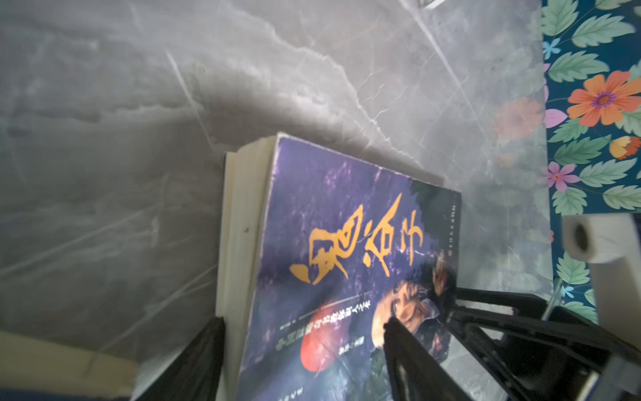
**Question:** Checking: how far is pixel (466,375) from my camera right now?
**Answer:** Around 26.0cm

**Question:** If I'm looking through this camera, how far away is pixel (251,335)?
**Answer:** Around 8.2cm

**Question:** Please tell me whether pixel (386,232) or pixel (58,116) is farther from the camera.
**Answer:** Pixel (386,232)

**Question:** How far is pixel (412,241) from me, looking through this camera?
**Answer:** Around 15.5cm

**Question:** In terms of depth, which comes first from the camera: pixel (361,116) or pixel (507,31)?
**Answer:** Pixel (361,116)

